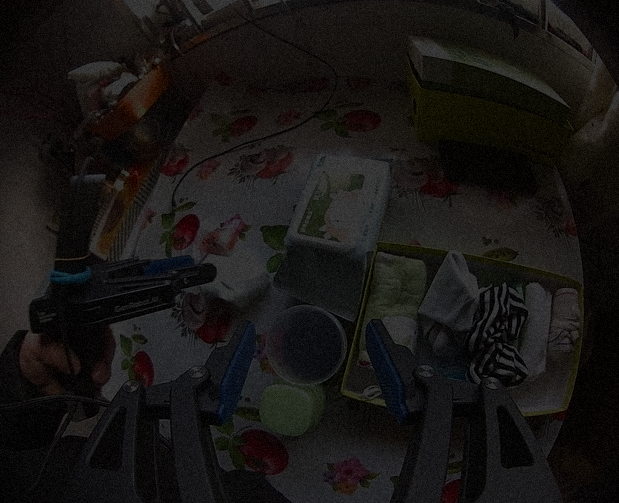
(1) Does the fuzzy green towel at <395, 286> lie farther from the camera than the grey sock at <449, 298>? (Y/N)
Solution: Y.
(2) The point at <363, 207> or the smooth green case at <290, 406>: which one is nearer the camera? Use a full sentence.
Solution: Out of the point at <363, 207> and the smooth green case at <290, 406>, closest to the camera is the smooth green case at <290, 406>.
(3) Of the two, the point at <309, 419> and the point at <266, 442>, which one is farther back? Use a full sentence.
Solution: Seen from the camera, of the point at <309, 419> and the point at <266, 442> the further one is the point at <266, 442>.
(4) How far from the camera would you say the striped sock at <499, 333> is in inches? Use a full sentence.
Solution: Seen from the camera, the striped sock at <499, 333> lies at a depth of 6.2 inches.
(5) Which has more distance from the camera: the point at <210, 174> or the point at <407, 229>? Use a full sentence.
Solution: Of the pair the point at <407, 229> and the point at <210, 174>, the one farther out is the point at <210, 174>.
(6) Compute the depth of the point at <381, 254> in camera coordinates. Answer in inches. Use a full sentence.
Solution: The point at <381, 254> has a depth from the camera of 8.7 inches.
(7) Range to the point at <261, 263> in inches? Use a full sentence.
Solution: The distance between the lens and the point at <261, 263> is 11.8 inches.
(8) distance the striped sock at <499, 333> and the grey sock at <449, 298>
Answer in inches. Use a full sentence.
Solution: The distance from the striped sock at <499, 333> to the grey sock at <449, 298> is 2.6 inches.
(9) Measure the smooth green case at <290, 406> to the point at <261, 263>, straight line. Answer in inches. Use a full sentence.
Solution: A straight line from the smooth green case at <290, 406> to the point at <261, 263> would be 7.1 inches long.
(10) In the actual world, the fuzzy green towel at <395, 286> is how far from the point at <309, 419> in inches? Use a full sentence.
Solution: The estimated distance from the point at <309, 419> to the fuzzy green towel at <395, 286> is 5.5 inches.
